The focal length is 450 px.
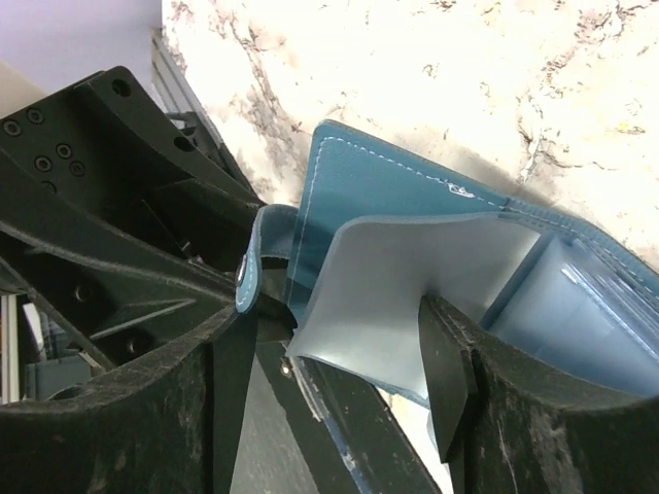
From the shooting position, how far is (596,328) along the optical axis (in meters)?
0.107

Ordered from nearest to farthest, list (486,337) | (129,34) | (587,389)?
(587,389) < (486,337) < (129,34)

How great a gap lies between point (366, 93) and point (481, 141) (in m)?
0.073

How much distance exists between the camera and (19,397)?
6.156 feet

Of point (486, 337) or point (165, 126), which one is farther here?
point (165, 126)

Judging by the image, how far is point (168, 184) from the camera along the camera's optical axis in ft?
0.627

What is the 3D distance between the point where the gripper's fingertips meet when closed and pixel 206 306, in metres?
0.044

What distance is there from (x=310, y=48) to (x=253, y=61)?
3.35 inches

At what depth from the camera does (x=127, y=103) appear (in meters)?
0.188

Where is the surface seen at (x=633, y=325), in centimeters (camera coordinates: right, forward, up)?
(7.2, 9.9, -1.9)

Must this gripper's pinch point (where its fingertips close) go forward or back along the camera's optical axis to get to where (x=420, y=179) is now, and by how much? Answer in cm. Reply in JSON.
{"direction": "back", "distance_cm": 2.2}

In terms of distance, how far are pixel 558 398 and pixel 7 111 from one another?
20.7 centimetres

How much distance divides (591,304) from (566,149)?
1.74 inches

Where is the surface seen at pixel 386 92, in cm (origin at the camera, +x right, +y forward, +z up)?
(2.5, 18.9, 6.6)

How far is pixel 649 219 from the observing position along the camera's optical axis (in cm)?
10.5

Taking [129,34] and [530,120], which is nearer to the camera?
[530,120]

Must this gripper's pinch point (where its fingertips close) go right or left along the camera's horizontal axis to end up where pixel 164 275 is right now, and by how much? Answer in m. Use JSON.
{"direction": "left", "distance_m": 0.058}

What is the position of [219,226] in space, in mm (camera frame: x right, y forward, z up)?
(-46, 193, 8)

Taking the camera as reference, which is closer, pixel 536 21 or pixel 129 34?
pixel 536 21

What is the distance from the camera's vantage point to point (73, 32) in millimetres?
544

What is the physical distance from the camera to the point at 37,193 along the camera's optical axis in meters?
0.154

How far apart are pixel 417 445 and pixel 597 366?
0.118 meters

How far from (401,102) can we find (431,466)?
16.0cm

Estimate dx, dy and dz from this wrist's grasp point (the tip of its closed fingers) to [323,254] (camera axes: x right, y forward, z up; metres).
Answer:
(-0.005, 0.001, 0.017)

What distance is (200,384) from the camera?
96 mm

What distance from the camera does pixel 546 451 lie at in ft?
0.175

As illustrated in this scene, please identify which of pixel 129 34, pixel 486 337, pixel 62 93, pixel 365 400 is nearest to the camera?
pixel 486 337
